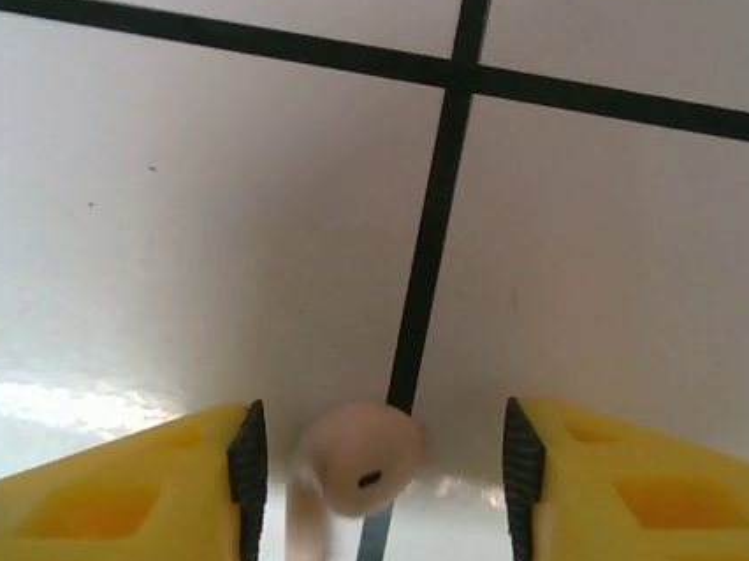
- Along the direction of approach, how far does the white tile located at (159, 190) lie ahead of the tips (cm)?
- The forward offset of the white tile located at (159, 190) from the gripper's fingertips along the gripper's axis is 2.0 centimeters.
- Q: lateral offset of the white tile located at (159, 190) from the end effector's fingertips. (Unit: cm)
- Laterally, the white tile located at (159, 190) lies away from the gripper tips by 3.2 centimeters to the left.
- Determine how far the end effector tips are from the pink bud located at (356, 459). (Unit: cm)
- The pink bud located at (356, 459) lies roughly 0.8 centimeters from the fingertips.
